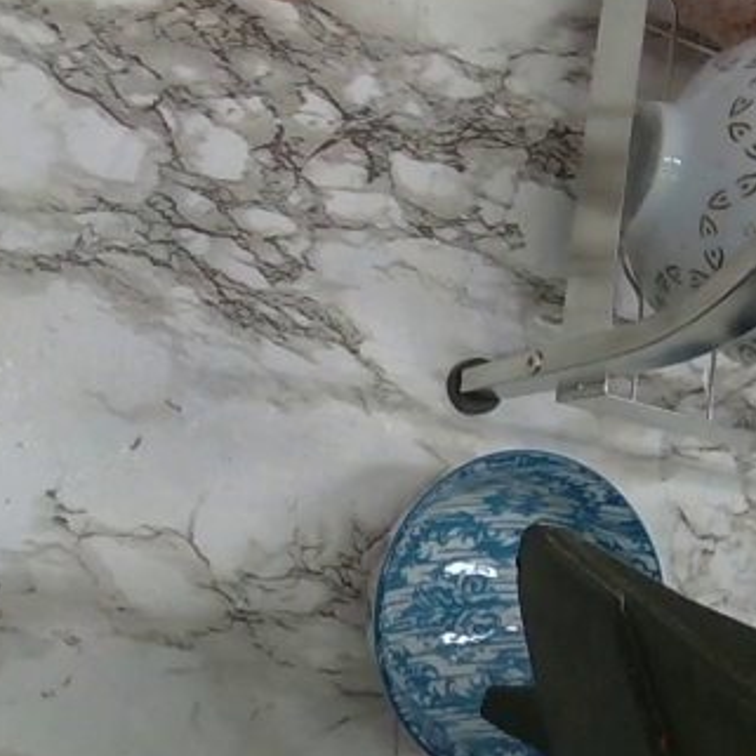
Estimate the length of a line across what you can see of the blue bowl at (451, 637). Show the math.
True span ~ 11.5 cm
Opposite edges: (425, 748), (575, 463)
Span in the image = sqrt((575 - 425)**2 + (748 - 463)**2) = 322 px
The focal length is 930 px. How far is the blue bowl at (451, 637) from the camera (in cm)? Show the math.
Depth = focal length * true span / span in the image = 930 * 11.5 / 322 = 33.2 cm
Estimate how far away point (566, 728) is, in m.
0.12
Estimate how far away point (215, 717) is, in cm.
34.7
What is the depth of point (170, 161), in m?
0.35
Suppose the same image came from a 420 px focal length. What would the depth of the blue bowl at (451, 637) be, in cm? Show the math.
Depth = focal length * true span / span in the image = 420 * 11.5 / 322 = 15.0 cm
